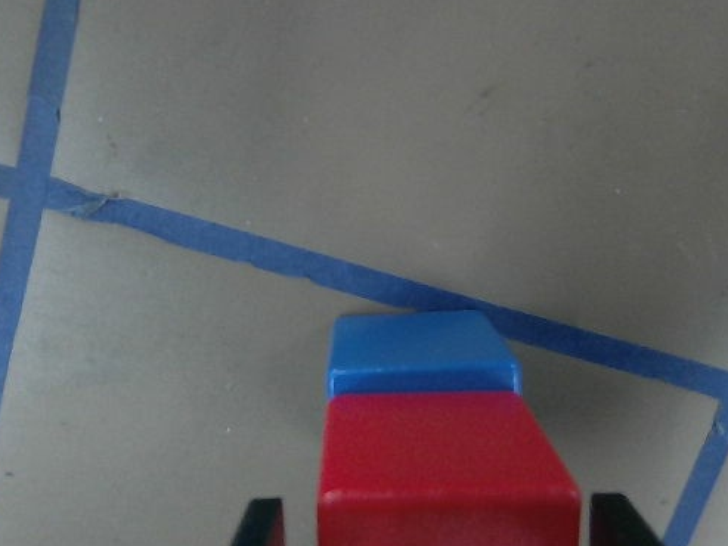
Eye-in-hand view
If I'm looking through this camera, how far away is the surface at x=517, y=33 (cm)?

20.3 centimeters.

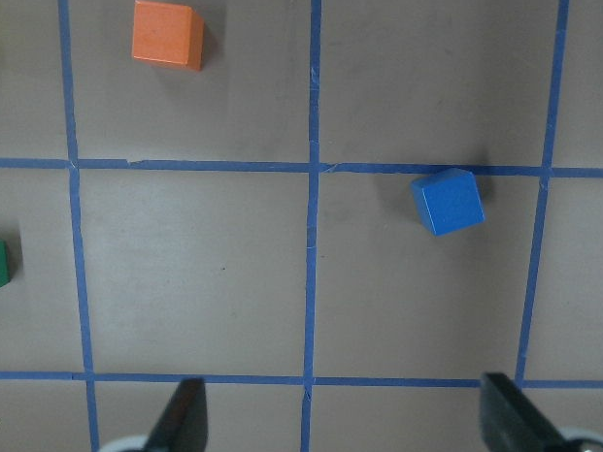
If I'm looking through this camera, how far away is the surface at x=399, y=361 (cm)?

50.3 centimeters.

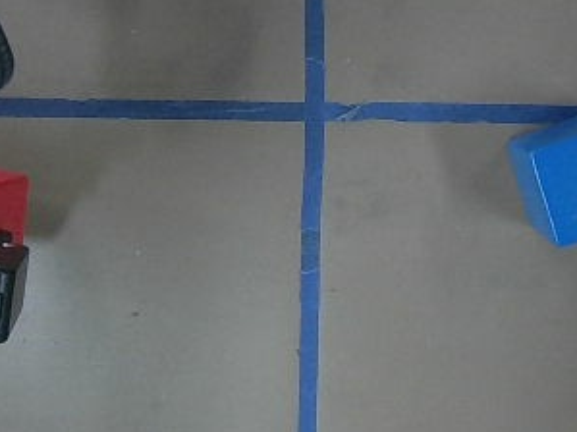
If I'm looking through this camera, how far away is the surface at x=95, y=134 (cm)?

46.4 centimeters.

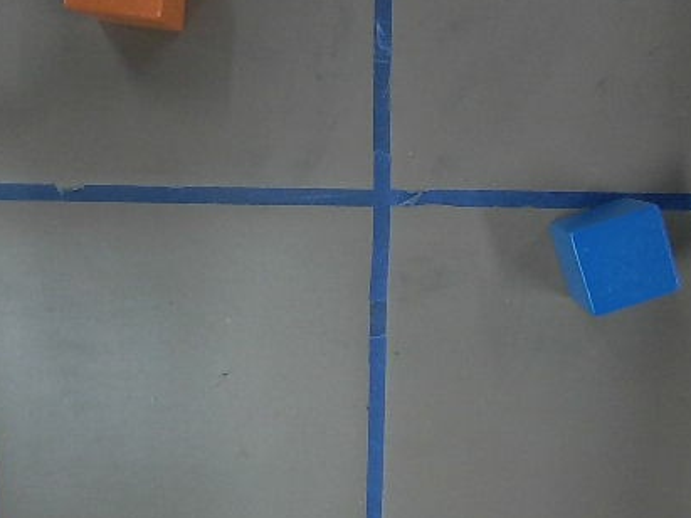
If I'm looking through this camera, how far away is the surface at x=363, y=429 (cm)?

48.3 centimeters.

